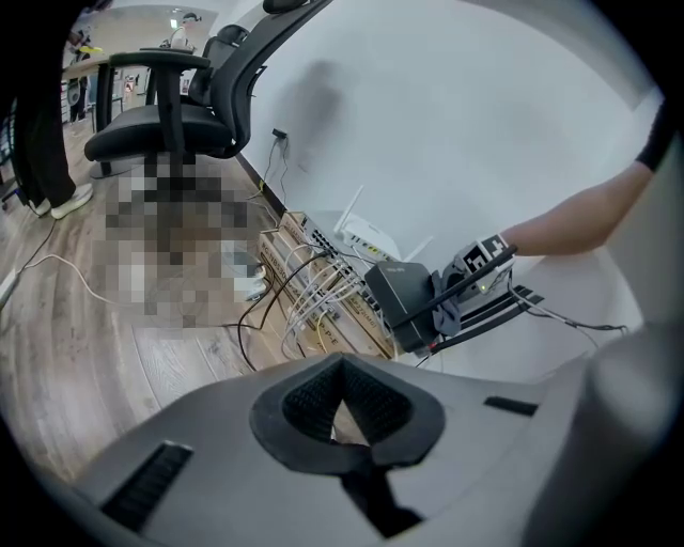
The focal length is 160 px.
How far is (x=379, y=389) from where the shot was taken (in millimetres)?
70

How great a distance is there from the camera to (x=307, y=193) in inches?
27.54

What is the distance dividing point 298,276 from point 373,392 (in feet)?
1.258

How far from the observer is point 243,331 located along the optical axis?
0.448 m

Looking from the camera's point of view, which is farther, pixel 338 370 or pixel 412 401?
pixel 338 370

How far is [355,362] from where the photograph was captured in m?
0.094

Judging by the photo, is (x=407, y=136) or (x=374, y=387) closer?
(x=374, y=387)

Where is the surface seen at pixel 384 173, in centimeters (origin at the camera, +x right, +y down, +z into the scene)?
(14.2, -33.6, 47.8)

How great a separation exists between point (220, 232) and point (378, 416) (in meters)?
0.841

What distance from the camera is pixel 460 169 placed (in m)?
0.343

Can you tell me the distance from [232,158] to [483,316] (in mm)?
1762

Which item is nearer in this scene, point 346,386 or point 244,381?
point 244,381

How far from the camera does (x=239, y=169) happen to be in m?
0.973

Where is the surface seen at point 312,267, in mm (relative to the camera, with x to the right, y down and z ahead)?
(-73, -16, 401)

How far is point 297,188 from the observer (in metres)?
0.725

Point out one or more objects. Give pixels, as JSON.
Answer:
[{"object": "office chair", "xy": [176, 118]}]

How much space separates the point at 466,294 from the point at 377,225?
364mm

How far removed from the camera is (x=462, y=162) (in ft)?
1.091
